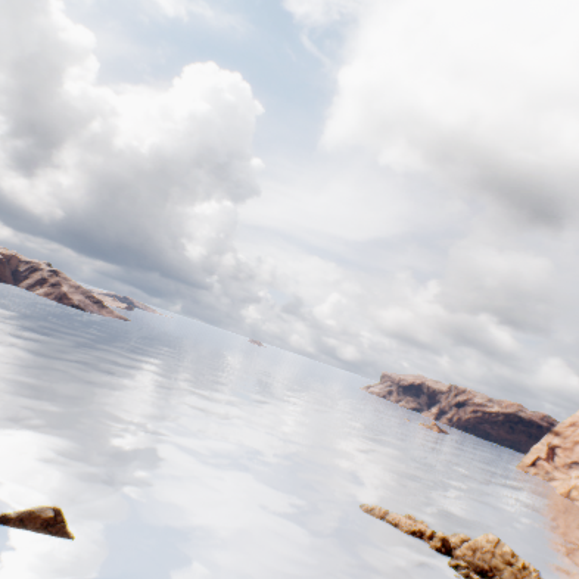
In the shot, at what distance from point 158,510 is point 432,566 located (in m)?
18.9

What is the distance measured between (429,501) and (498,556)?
17.1 m

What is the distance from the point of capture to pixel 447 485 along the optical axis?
2489 inches

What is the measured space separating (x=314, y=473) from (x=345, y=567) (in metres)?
18.4

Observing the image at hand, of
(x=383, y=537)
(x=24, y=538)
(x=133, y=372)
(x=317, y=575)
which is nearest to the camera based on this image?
(x=24, y=538)

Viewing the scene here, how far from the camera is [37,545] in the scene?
19.2 metres

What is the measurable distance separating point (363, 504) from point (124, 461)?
20.7m

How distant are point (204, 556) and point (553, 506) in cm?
7222

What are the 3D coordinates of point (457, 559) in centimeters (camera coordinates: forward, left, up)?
(3506, -1177, -1912)

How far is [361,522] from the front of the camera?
36.7m

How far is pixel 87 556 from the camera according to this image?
1975 centimetres

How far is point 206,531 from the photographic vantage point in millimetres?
25942

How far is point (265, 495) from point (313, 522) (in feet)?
13.0

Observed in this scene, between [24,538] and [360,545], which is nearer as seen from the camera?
[24,538]

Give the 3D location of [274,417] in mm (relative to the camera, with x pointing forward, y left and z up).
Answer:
(69264, 2411, -18597)

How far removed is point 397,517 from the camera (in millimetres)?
38860

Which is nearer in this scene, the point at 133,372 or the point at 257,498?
the point at 257,498

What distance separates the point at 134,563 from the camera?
2049cm

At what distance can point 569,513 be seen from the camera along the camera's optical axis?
7475cm

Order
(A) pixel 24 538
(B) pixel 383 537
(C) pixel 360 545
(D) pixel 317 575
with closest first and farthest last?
(A) pixel 24 538
(D) pixel 317 575
(C) pixel 360 545
(B) pixel 383 537

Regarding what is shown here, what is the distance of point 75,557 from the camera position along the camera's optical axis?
1935 centimetres

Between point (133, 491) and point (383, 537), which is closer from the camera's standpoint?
point (133, 491)

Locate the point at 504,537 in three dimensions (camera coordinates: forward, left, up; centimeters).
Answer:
(4723, -2027, -2354)
